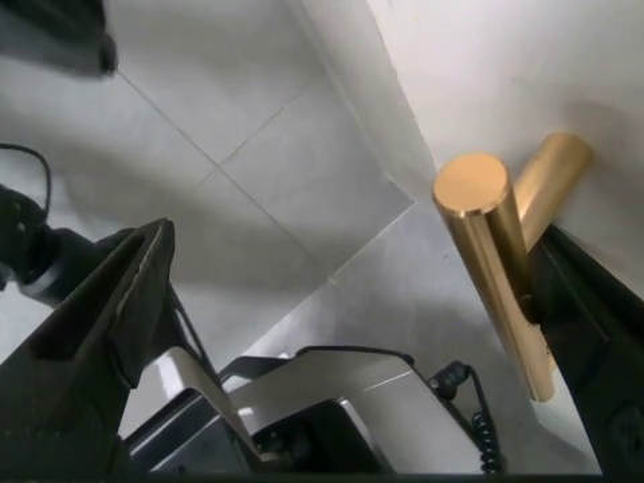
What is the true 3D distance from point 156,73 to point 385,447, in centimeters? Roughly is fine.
68 cm.
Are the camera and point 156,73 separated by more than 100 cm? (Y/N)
N.
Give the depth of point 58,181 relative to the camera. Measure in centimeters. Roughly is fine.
67 cm.
